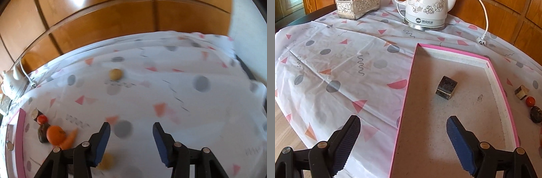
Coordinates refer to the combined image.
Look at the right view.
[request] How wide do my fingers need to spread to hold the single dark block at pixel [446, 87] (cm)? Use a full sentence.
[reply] A grasp on the single dark block at pixel [446, 87] requires a jaw opening of about 2.5 centimeters.
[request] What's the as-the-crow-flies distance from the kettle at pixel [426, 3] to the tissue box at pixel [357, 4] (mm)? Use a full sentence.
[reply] The straight-line distance between the kettle at pixel [426, 3] and the tissue box at pixel [357, 4] is 261 millimeters.
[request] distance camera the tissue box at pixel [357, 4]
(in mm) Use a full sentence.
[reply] From the viewpoint of this photo, the tissue box at pixel [357, 4] is 441 millimeters away.
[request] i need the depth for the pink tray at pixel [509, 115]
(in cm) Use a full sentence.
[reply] Relative to the camera, the pink tray at pixel [509, 115] sits at a depth of 17.9 centimeters.
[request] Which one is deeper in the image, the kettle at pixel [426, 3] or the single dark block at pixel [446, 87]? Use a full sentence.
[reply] Between the single dark block at pixel [446, 87] and the kettle at pixel [426, 3], the object deeper in the scene is the kettle.
